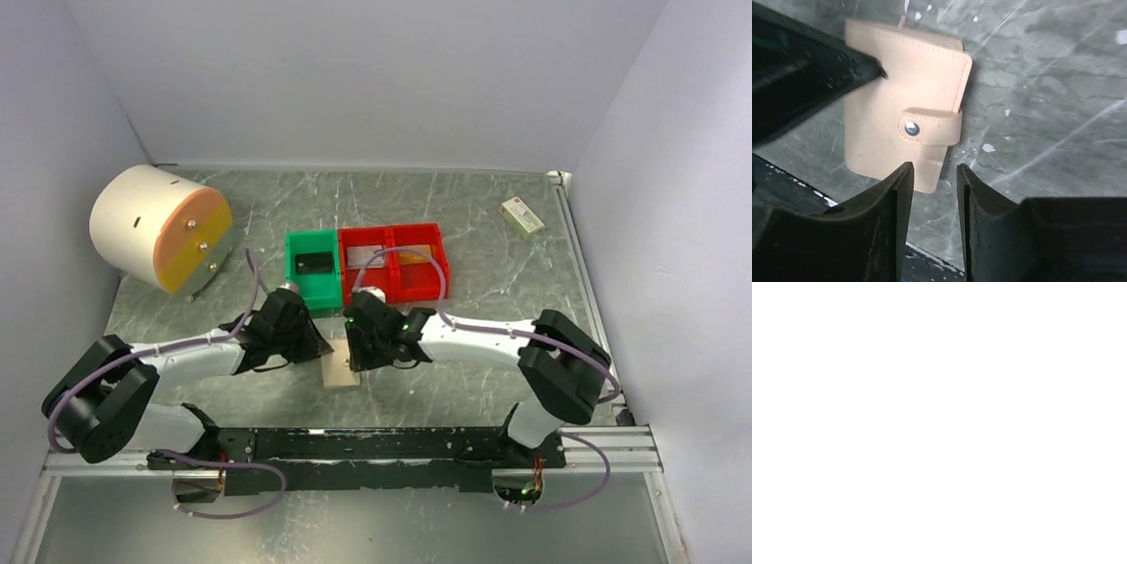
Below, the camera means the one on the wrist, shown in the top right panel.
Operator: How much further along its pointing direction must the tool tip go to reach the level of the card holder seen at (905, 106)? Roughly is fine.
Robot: About 0.03 meters.
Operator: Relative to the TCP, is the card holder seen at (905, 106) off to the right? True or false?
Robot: False.
